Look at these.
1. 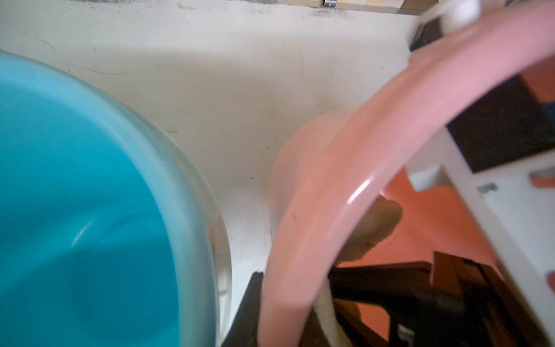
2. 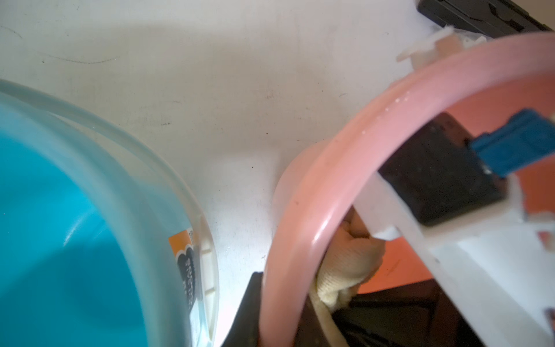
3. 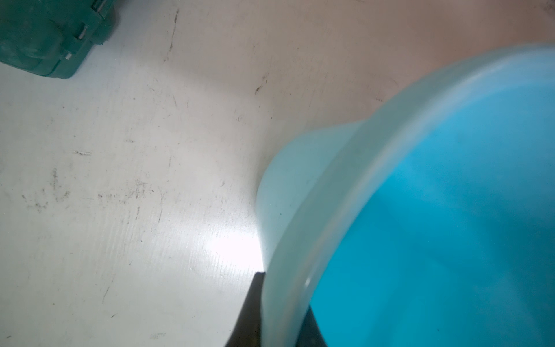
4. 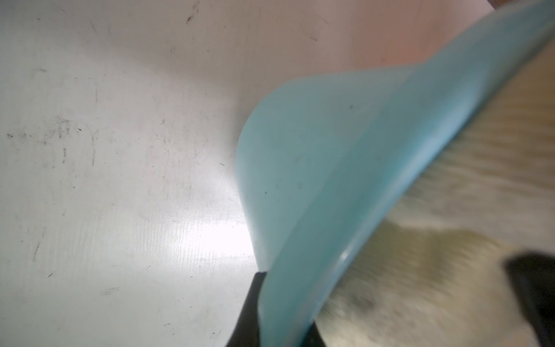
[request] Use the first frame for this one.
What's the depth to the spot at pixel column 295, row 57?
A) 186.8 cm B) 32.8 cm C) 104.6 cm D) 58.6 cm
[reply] B
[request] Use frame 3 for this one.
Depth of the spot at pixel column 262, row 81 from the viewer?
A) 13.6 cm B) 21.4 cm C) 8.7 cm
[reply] B
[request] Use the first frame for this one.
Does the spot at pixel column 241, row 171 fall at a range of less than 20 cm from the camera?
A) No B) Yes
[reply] A
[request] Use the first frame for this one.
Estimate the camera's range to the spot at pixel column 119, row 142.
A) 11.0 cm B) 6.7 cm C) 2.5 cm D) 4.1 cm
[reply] B
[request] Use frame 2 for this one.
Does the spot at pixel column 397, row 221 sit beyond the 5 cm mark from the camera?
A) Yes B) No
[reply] A
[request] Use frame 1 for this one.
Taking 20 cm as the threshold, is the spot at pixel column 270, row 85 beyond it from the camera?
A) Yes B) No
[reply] A
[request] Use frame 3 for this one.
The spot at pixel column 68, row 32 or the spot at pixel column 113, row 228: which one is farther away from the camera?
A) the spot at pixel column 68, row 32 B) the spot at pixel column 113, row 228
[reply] B
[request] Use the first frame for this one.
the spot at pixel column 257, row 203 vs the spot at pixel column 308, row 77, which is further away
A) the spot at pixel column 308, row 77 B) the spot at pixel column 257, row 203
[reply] A
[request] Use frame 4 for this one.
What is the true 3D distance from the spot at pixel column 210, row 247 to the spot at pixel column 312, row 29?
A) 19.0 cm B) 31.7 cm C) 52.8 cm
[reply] B
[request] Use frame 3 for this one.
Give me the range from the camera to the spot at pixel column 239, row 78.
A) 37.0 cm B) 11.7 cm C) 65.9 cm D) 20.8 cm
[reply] D
